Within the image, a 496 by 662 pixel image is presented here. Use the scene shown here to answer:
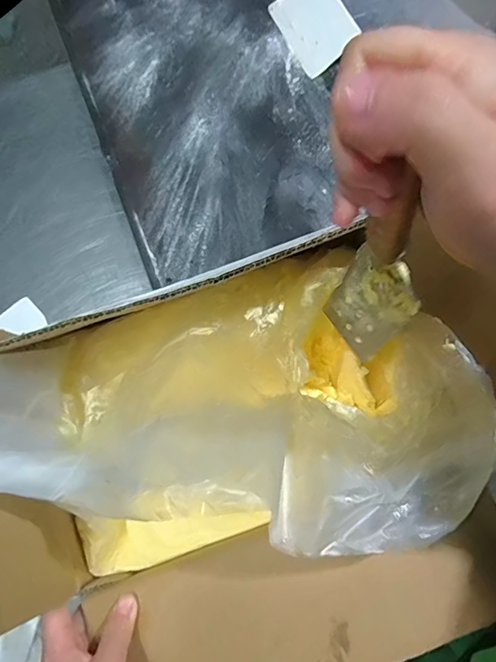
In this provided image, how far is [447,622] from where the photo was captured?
13.05 inches

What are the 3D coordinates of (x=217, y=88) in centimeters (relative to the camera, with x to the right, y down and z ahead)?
(-4.4, -36.7, 67.1)

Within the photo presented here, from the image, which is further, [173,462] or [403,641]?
[403,641]

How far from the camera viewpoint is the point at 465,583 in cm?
34.1

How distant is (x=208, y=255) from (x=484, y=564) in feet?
1.57

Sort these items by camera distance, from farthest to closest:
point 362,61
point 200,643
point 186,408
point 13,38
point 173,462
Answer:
point 13,38 → point 200,643 → point 186,408 → point 173,462 → point 362,61

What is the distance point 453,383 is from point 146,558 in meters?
0.33

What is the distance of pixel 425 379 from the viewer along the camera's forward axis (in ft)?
1.21

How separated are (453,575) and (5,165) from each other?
77.5cm

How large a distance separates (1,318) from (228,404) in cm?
42.4

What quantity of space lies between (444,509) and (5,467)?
31.3 cm

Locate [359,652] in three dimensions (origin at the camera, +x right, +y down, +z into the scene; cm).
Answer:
(9.2, 26.4, 33.1)

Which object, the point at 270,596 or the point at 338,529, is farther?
the point at 270,596

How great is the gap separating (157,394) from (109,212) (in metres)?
0.39

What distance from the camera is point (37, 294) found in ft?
2.00

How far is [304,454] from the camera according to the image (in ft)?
1.02

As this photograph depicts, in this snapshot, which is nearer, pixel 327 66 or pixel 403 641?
pixel 403 641

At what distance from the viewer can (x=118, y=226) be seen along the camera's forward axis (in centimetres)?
62.7

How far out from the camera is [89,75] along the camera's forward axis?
68.0 centimetres

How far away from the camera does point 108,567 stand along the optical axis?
0.40 metres

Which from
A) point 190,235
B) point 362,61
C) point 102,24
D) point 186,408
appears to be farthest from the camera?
point 102,24

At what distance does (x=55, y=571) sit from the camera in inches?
13.86

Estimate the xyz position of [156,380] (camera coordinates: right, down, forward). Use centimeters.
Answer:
(-7.4, 4.2, 35.0)
